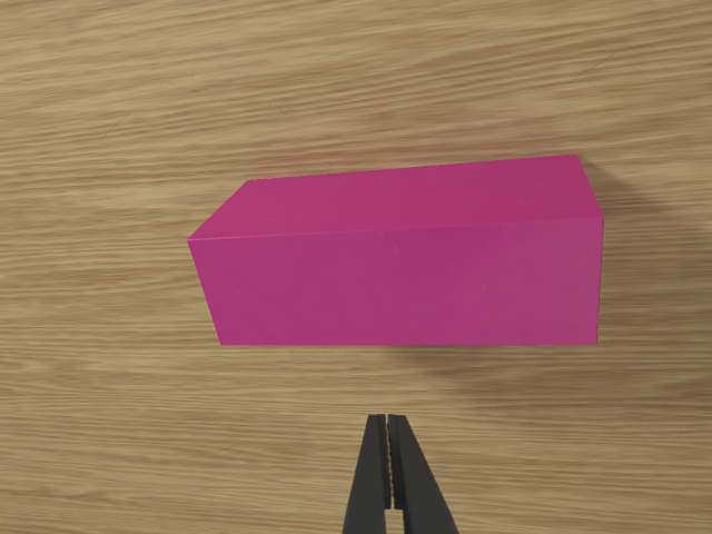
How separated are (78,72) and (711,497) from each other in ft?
1.171

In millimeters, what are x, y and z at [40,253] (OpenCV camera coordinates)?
(-163, -7, 291)

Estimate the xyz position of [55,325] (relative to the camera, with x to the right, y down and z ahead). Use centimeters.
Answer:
(-16.8, 3.3, 31.5)

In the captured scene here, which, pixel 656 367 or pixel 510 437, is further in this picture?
pixel 510 437

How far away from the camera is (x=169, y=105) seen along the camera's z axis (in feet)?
0.776

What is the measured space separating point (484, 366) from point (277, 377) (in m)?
0.108

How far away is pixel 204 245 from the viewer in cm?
19.5

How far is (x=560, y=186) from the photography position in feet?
0.616

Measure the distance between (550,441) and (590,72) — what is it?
0.179m

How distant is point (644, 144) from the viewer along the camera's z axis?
0.678ft

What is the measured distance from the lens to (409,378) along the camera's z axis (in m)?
0.282

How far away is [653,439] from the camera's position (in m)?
0.271

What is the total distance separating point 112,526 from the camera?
0.403 metres

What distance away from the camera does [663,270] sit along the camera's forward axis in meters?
0.229

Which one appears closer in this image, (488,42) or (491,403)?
(488,42)

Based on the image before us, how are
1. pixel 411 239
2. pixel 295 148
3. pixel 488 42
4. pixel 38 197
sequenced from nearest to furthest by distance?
1. pixel 411 239
2. pixel 488 42
3. pixel 295 148
4. pixel 38 197

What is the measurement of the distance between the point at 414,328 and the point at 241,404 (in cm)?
15.7
